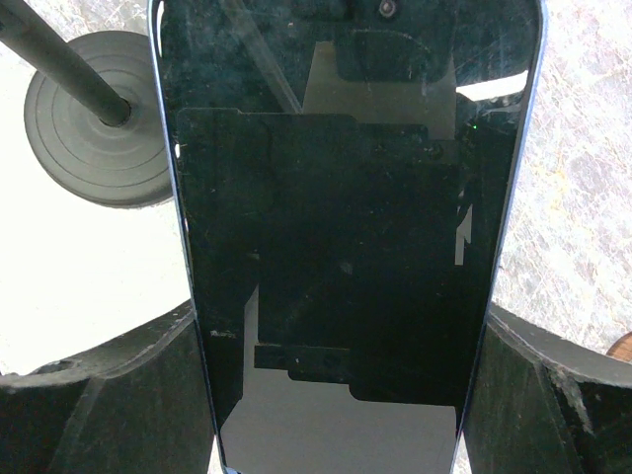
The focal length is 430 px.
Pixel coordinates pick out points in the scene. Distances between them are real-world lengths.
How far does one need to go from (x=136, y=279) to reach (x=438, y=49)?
25.8cm

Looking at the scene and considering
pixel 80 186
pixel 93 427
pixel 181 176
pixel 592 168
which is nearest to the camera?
pixel 93 427

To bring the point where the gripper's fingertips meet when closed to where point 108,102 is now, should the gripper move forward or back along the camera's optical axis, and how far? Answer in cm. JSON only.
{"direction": "forward", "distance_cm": 9.5}

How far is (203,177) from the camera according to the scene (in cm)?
8.7

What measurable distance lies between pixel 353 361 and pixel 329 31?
0.073 m

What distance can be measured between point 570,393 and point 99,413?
7.3 cm

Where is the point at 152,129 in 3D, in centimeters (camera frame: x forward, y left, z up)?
(27.6, 10.3, 6.8)

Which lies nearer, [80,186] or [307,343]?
[307,343]

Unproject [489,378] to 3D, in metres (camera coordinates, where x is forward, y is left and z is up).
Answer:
(0.099, -0.042, -0.034)

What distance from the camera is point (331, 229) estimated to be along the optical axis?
90 mm

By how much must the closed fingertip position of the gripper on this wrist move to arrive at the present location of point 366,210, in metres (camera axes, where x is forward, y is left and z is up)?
(-0.062, -0.002, 0.023)

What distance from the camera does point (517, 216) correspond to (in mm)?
308

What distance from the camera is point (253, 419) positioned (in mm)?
116

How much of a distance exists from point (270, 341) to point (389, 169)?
0.164 ft

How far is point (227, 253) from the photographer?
9.4 cm

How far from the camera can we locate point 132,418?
0.257 ft

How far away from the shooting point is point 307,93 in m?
0.079

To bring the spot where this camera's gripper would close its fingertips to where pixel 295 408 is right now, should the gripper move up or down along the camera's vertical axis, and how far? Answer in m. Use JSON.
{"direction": "down", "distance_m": 0.028}

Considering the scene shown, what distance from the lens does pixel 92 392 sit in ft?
0.218

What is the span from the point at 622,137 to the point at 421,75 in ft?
1.090

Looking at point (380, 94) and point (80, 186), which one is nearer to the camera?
point (380, 94)

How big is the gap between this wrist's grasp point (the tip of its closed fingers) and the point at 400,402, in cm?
5.0

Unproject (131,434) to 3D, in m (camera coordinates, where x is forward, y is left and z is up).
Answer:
(0.078, 0.033, -0.035)

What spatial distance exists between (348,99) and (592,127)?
1.055 ft

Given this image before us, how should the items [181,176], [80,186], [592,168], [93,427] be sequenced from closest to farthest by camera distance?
[93,427] < [181,176] < [80,186] < [592,168]

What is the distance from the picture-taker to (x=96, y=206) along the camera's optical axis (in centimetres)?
28.4
